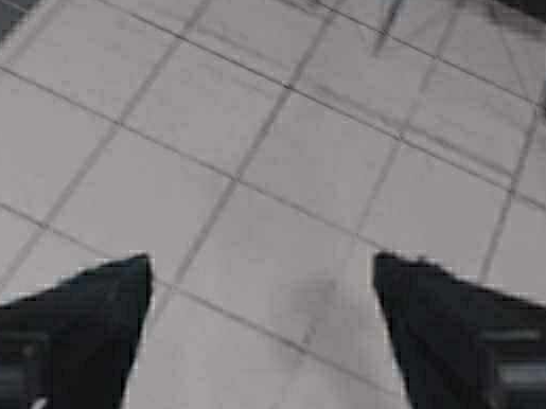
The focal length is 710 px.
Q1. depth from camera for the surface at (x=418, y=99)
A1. It's about 1636 millimetres away.

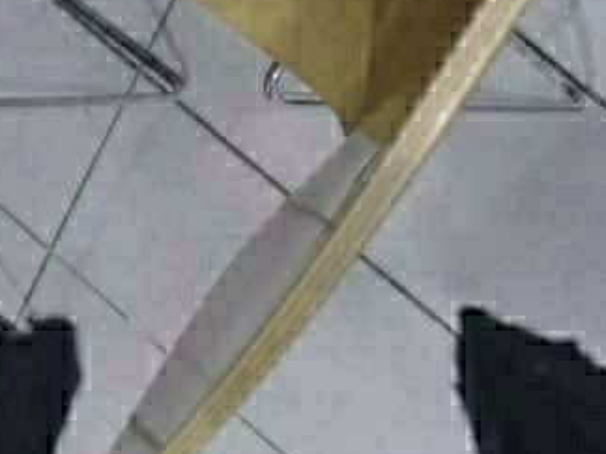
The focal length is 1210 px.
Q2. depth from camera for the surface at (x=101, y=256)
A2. It's about 1370 millimetres away.

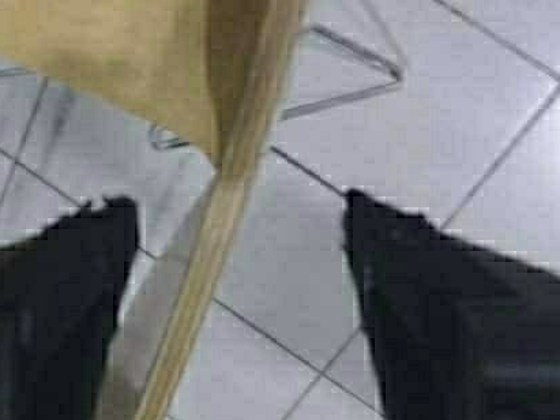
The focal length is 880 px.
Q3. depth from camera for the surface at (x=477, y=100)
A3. It's about 1007 millimetres away.

